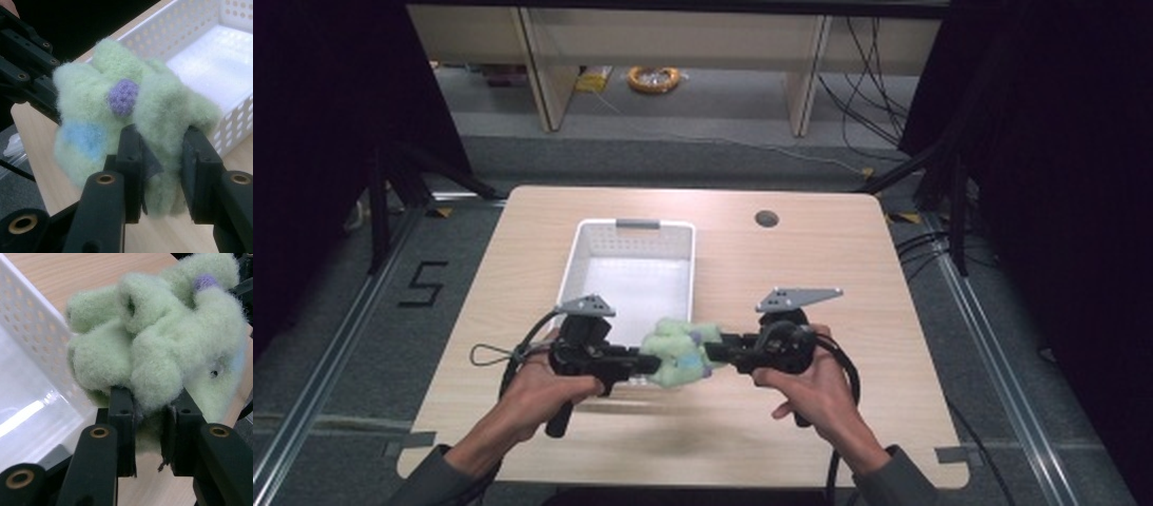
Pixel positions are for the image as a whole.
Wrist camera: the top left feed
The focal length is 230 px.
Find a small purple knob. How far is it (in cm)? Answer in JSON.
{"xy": [122, 97], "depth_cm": 9.8}
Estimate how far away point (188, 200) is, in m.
0.079
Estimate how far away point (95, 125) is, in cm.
10.2
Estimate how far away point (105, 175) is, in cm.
6.9
